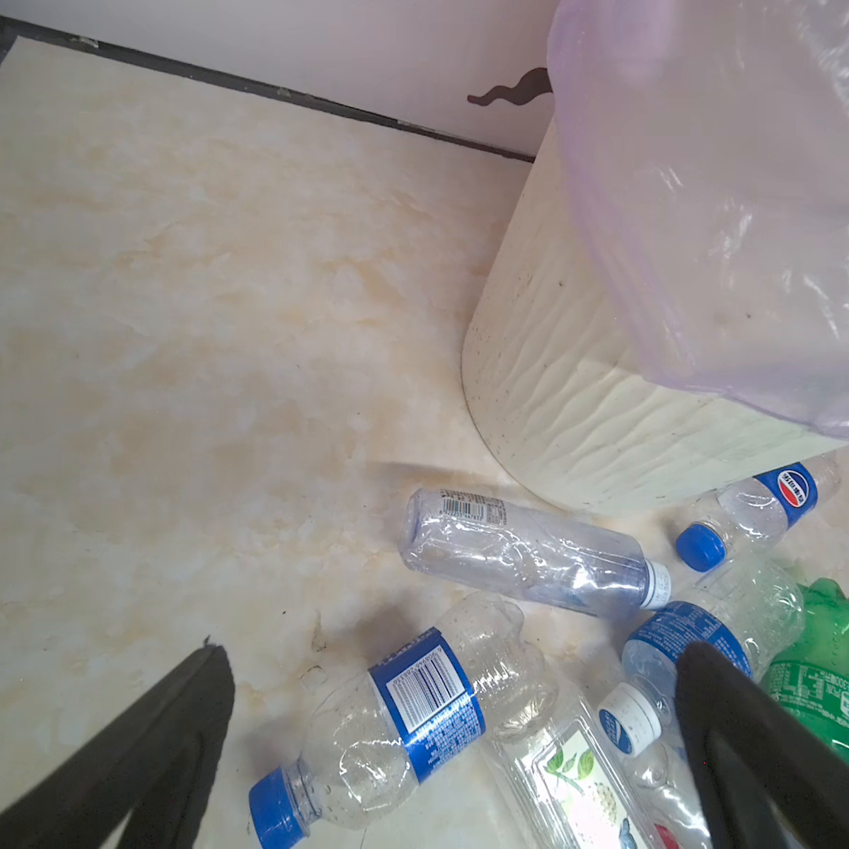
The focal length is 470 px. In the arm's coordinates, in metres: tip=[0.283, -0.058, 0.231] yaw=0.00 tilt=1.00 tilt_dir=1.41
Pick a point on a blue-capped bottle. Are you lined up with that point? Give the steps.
Blue-capped bottle: pixel (746, 514)
Going straight down, the gripper lands at: (357, 688)
Offset right in the picture: about 0.291 m
Offset up in the picture: about 0.108 m
Picture right, in the arm's axes = (cos(yaw), sin(yaw)) = (cos(0.00), sin(0.00)) = (1.000, 0.000)
Picture up, in the arm's axes = (-sin(yaw), cos(yaw)) = (0.000, 1.000)
Move = offset right * picture right + offset up * picture up = 0.291 * (1.000, 0.000) + 0.108 * (0.000, 1.000) = (0.291, 0.108) m
Target = tip + move = (0.283, -0.058) + (0.291, 0.108) = (0.574, 0.050) m
Distance to move = sqrt(0.291^2 + 0.108^2) = 0.310 m
Lined up (within 0.02 m)? 0.310 >= 0.02, so no
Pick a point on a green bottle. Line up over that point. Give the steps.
Green bottle: pixel (821, 679)
Going straight down, the gripper lands at: (357, 688)
Offset right in the picture: about 0.308 m
Offset up in the picture: about 0.002 m
Picture right, in the arm's axes = (cos(yaw), sin(yaw)) = (cos(0.00), sin(0.00)) = (1.000, 0.000)
Picture up, in the arm's axes = (-sin(yaw), cos(yaw)) = (0.000, 1.000)
Move = offset right * picture right + offset up * picture up = 0.308 * (1.000, 0.000) + 0.002 * (0.000, 1.000) = (0.308, 0.002) m
Target = tip + move = (0.283, -0.058) + (0.308, 0.002) = (0.591, -0.056) m
Distance to move = sqrt(0.308^2 + 0.002^2) = 0.308 m
Lined up to begin with (within 0.02 m)? 0.308 >= 0.02, so no
